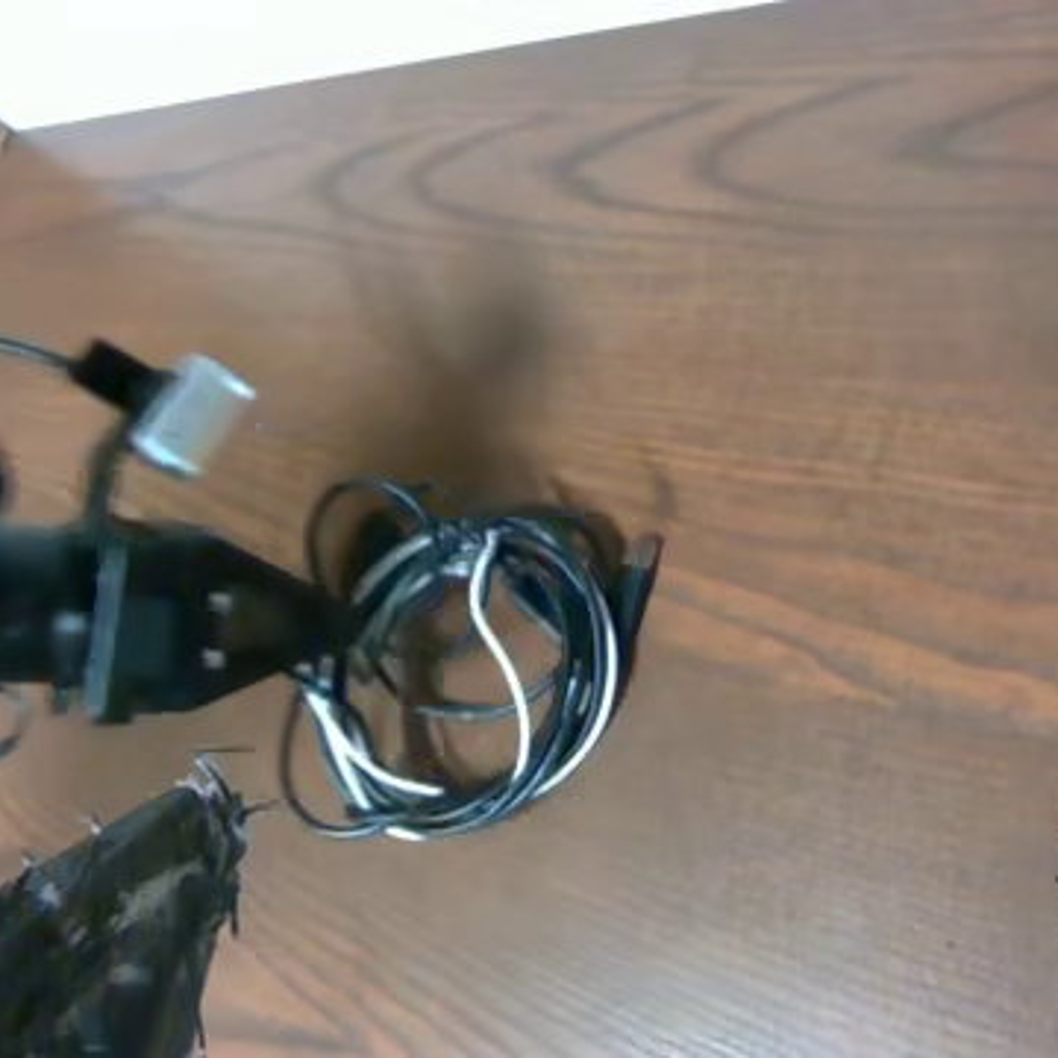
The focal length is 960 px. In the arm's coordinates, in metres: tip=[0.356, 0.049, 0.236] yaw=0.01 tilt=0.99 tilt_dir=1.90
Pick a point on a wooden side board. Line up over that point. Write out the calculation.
Wooden side board: at (1033, 318)
Going straight down, the gripper lands at: (972, 983)
Gap right in the picture: about 0.060 m
Gap up in the picture: about 0.228 m
Picture right, in the arm's axes = (cos(yaw), sin(yaw)) = (cos(0.01), sin(0.01)) = (1.000, 0.010)
Picture up, in the arm's axes = (-sin(yaw), cos(yaw)) = (-0.010, 1.000)
Move = gap right * picture right + gap up * picture up = 0.060 * (1.000, 0.010) + 0.228 * (-0.010, 1.000) = (0.058, 0.229) m
Target = tip + move = (0.356, 0.049) + (0.058, 0.229) = (0.414, 0.278) m
Length of the move = sqrt(0.058^2 + 0.229^2) = 0.236 m
Lined up before moving (within 0.02 m)? 0.236 >= 0.02, so no
